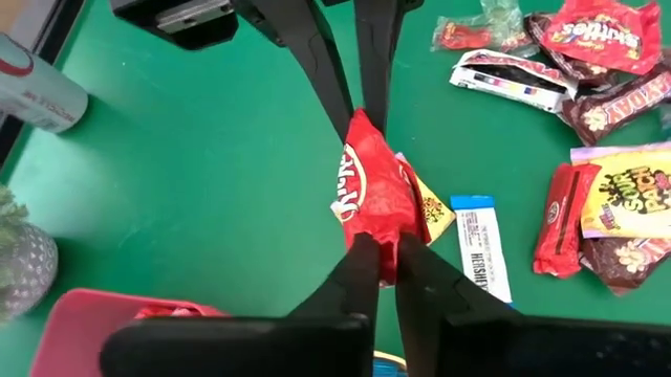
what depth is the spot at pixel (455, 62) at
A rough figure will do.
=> ~0.32 m
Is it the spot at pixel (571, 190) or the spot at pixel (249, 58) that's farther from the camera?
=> the spot at pixel (249, 58)
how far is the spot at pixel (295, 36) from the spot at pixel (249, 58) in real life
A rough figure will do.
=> ~0.27 m
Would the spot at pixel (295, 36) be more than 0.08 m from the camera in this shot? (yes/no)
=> yes
